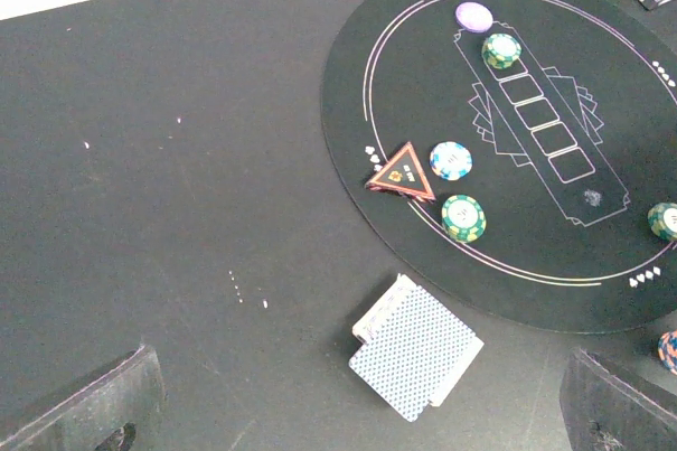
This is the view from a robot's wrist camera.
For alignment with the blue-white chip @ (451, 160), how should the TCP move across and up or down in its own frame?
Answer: right: 8.7cm, down: 6.1cm
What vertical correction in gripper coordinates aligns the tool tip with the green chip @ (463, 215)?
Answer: down: 9.8cm
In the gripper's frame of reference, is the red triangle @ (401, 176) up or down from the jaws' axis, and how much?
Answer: down: 7.0cm
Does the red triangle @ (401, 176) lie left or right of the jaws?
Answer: right
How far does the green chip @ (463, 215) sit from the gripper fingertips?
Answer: 33.2cm
